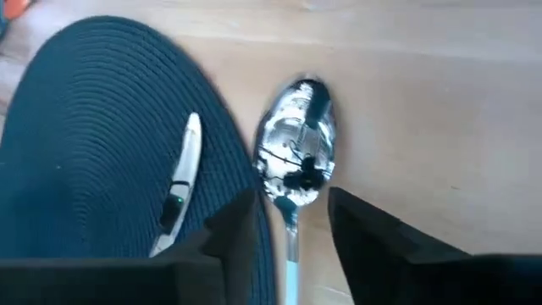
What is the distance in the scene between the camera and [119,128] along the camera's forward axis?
8.38 inches

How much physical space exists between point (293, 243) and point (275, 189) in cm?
3.7

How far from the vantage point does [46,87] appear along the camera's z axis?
27.0 cm

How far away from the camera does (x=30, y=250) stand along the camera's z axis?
0.295 meters

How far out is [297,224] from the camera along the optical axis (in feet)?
0.463

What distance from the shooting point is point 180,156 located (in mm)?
179

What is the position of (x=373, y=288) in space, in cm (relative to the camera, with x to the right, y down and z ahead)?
(2.8, 3.6, 7.2)

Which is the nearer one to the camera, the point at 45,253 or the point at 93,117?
the point at 93,117

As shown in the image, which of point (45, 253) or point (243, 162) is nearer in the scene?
point (243, 162)

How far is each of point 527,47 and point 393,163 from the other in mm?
61

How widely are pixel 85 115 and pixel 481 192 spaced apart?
0.916 feet

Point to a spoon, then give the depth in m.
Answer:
(295, 152), 0.120 m

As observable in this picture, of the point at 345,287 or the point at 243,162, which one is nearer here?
the point at 345,287

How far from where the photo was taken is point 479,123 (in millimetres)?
105

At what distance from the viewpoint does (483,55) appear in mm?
104

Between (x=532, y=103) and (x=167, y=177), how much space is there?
0.625 ft

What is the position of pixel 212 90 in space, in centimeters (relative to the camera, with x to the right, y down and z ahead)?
(-3.4, -3.8, 16.6)

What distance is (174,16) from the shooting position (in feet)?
0.602
